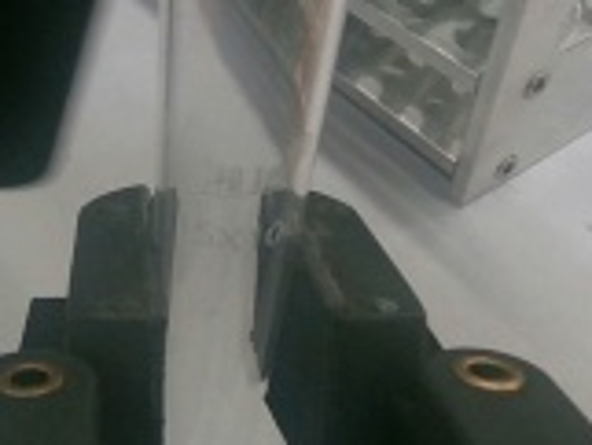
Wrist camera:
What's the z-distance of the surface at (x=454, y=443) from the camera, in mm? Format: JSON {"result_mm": 68}
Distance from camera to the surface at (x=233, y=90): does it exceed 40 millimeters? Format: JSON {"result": true}
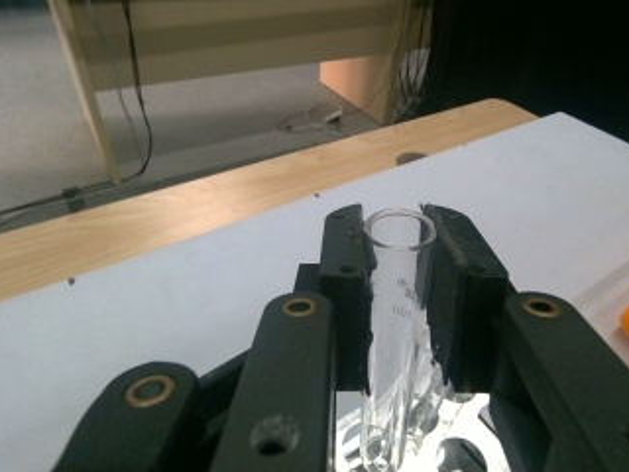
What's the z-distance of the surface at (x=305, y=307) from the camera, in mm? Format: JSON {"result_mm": 76}
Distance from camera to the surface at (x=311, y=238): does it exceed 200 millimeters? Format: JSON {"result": true}
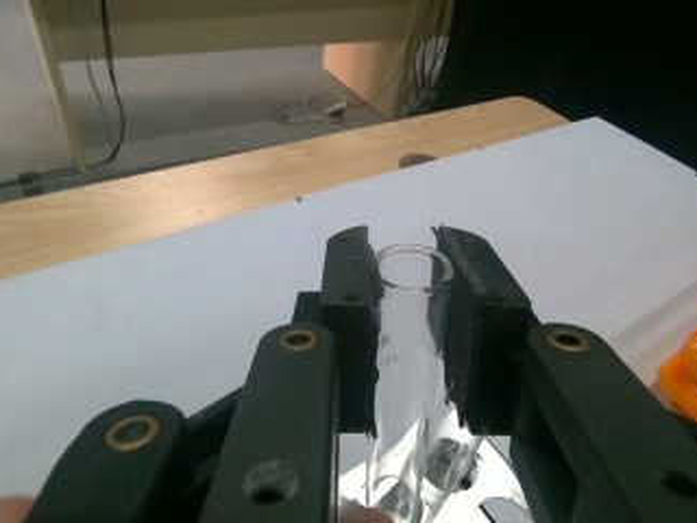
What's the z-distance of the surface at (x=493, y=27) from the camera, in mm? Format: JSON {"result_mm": 1269}
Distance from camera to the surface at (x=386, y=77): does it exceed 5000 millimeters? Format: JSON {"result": false}
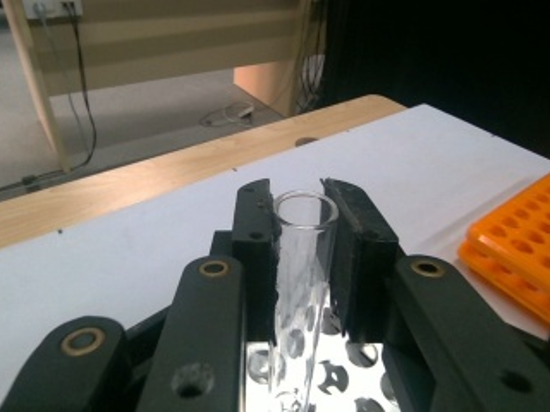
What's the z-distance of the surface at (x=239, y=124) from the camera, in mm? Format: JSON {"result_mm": 1975}
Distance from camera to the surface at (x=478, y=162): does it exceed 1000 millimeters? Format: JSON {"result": false}
